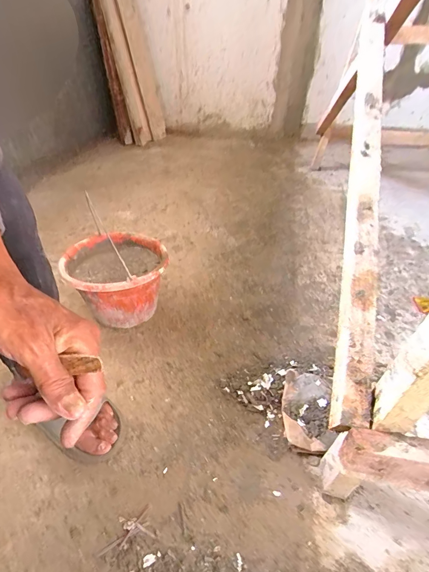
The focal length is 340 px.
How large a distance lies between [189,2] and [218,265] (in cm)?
160.3

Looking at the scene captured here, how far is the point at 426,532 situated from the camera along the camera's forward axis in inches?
18.03

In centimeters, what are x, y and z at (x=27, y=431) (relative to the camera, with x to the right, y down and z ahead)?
(-35.1, 27.5, 59.2)

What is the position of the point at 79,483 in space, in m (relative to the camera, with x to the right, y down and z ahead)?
(-0.227, 0.332, 0.519)

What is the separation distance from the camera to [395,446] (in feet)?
1.262

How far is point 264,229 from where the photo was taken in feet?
4.134

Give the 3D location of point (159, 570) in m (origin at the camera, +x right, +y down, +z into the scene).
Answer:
(-0.077, 0.396, 0.415)

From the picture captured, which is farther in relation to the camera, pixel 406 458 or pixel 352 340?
pixel 352 340

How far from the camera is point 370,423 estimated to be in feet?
1.357

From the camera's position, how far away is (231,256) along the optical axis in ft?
3.663

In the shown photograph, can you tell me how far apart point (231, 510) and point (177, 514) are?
0.083m

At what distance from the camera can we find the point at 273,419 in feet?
2.014

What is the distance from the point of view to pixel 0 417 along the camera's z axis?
2.026 feet

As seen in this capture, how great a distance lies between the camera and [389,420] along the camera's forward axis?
0.398 meters

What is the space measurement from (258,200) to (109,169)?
840 millimetres

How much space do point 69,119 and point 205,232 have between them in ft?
3.762

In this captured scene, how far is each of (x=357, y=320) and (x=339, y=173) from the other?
52.84 inches

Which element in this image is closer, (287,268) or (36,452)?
(36,452)

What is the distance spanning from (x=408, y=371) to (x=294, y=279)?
654 mm

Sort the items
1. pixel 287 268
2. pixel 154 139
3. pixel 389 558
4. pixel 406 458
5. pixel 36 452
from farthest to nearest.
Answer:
1. pixel 154 139
2. pixel 287 268
3. pixel 36 452
4. pixel 389 558
5. pixel 406 458

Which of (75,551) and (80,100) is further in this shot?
(80,100)

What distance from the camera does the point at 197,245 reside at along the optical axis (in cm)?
117.9

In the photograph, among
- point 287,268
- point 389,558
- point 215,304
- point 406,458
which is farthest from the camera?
point 287,268
